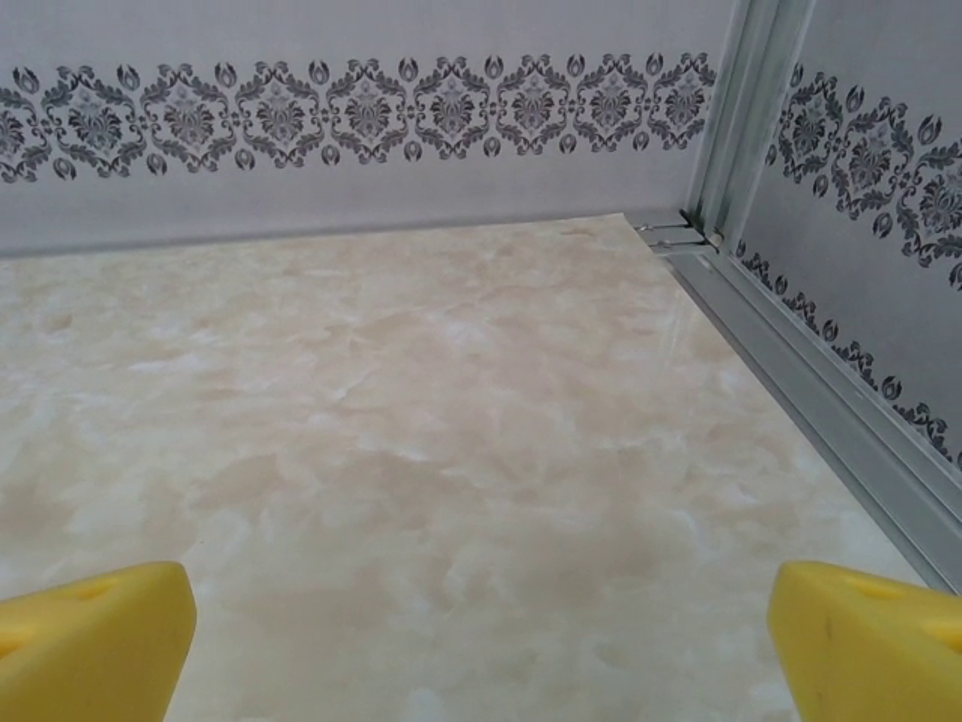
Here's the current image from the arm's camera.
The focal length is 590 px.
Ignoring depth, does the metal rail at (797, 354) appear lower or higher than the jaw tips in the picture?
The metal rail at (797, 354) is higher in the picture.
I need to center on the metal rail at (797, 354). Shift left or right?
Right, as far as I can tell.
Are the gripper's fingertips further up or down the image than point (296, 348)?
The gripper's fingertips are further down in the image.
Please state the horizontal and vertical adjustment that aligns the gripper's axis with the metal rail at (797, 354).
The gripper should go 0.186 m right and 0.071 m down.
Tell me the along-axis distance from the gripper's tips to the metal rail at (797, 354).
That'd be 0.245 m.
